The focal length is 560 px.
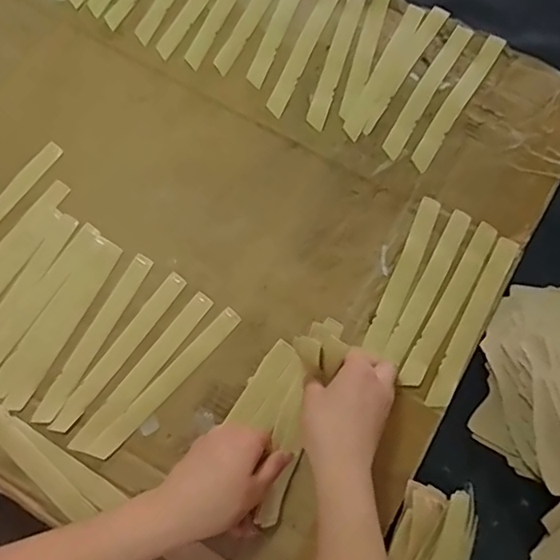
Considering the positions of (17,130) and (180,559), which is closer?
(180,559)

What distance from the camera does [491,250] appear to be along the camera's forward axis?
0.542 m

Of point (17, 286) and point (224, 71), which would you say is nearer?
point (17, 286)

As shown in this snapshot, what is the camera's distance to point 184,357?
51.0 cm

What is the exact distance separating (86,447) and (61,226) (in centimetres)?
21.3

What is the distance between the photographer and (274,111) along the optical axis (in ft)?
1.886

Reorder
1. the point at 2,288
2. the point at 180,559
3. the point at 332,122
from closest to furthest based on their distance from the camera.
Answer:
the point at 180,559
the point at 2,288
the point at 332,122

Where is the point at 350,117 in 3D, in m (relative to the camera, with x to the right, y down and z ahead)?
(0.071, -0.167, 0.572)

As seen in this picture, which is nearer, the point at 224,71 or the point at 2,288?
the point at 2,288

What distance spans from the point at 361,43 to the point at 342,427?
1.330 feet

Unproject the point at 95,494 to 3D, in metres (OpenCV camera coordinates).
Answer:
(-0.158, 0.184, 0.473)

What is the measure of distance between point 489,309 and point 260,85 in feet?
1.051

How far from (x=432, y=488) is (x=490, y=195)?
28.1 cm

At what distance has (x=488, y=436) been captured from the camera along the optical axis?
496 millimetres

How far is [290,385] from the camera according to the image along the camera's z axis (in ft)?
1.652

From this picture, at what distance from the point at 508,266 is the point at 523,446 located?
0.541ft

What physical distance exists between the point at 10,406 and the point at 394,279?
371 millimetres

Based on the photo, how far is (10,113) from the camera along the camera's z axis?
563mm

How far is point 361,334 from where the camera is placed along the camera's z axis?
1.707 ft

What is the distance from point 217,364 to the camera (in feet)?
1.673

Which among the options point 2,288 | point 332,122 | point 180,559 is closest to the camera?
point 180,559

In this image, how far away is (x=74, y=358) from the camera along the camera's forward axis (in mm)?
505

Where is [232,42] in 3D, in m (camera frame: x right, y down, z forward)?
(-0.051, -0.256, 0.592)
